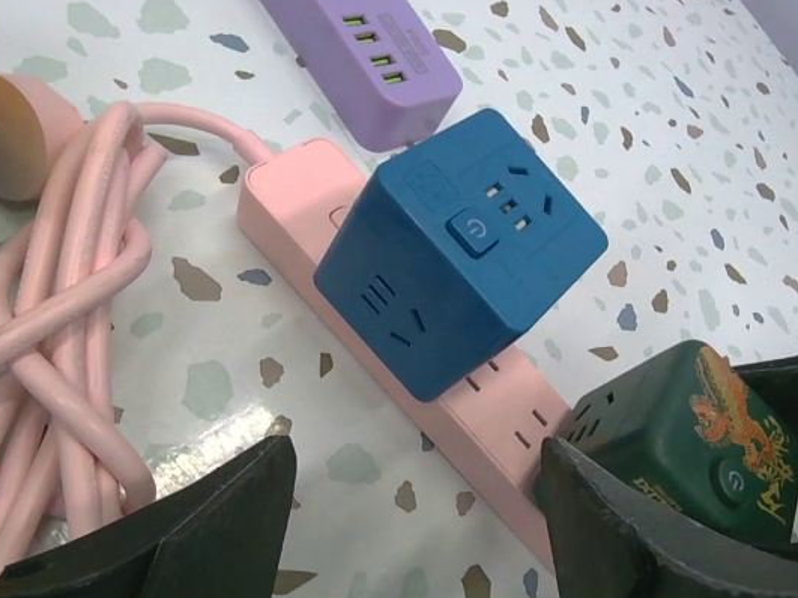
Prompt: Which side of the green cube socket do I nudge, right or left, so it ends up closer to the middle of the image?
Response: right

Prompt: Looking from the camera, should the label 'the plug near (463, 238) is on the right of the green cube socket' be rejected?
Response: yes

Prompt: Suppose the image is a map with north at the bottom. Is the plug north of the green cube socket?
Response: no

